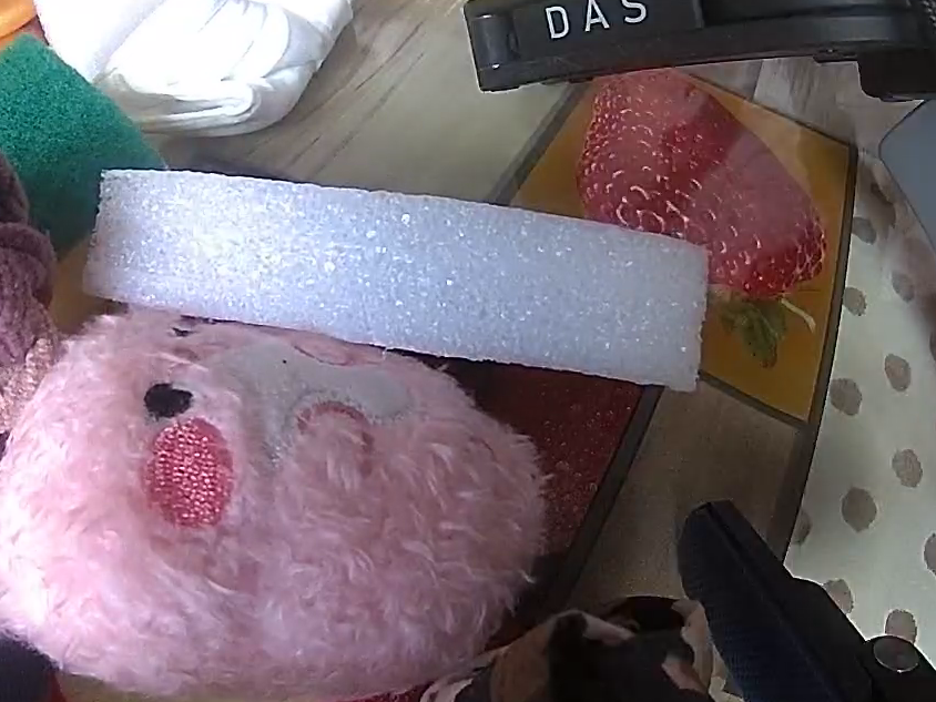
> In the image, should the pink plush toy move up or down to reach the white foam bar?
up
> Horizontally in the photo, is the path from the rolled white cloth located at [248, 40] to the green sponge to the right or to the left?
left
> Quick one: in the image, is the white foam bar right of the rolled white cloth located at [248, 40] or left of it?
right
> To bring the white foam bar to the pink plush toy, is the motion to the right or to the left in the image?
left
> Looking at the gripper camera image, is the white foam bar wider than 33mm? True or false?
false
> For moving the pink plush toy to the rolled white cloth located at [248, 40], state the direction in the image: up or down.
up
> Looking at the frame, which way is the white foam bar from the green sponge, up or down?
down
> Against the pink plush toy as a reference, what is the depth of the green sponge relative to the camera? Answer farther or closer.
farther
